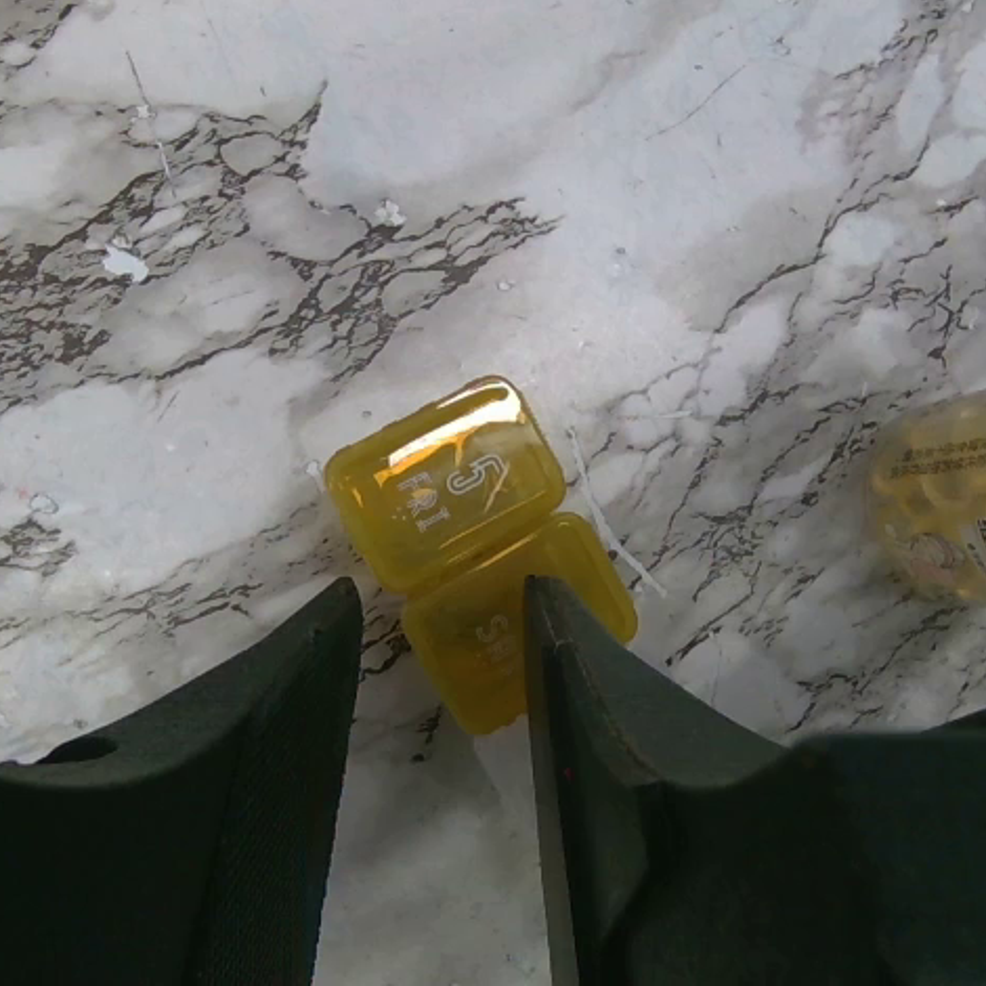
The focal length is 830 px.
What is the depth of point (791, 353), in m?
0.20
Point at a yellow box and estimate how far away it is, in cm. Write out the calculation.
Pixel: (447, 483)
Edge pixels: (350, 536), (543, 438)
Size in pixels = sqrt((543 - 350)^2 + (536 - 438)^2) = 216 px
Real size ≈ 4.0 cm
Distance from the camera = focal length * real size / size in pixels = 830 * 4.0 / 216 = 15.4 cm
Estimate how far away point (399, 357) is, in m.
0.17
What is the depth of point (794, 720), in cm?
19.0
